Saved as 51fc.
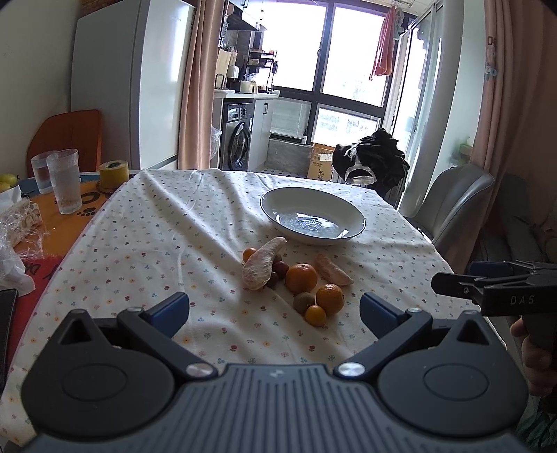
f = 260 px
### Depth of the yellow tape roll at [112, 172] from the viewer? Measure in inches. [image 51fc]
20.7 inches

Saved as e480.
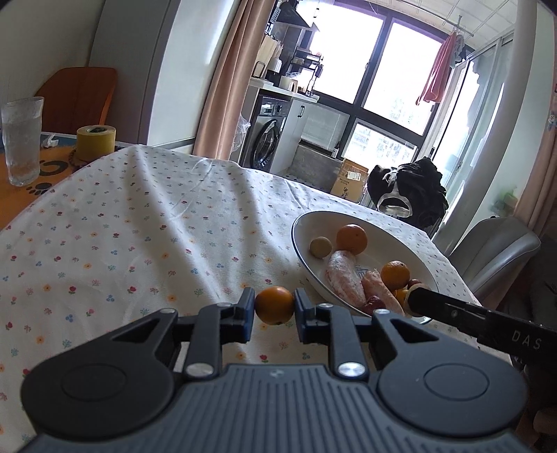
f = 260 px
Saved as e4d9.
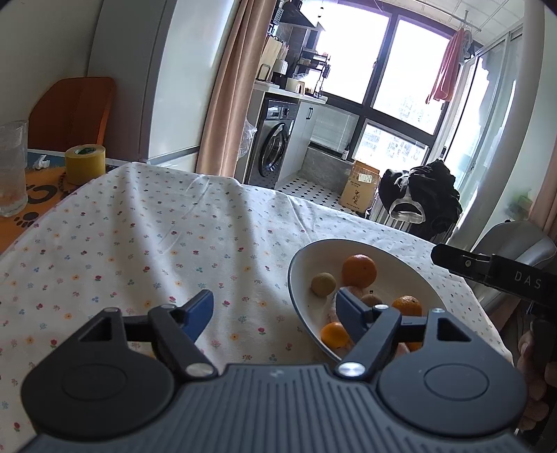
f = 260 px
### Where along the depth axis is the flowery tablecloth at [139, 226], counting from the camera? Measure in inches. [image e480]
10.4 inches

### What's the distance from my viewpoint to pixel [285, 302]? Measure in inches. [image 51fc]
12.7 inches

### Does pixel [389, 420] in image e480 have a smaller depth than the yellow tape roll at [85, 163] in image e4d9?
yes

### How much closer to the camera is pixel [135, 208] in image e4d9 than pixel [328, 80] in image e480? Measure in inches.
84.9 inches

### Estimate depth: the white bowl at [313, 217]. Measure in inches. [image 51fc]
20.9 inches

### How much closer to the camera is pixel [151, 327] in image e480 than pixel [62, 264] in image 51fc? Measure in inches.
8.2 inches

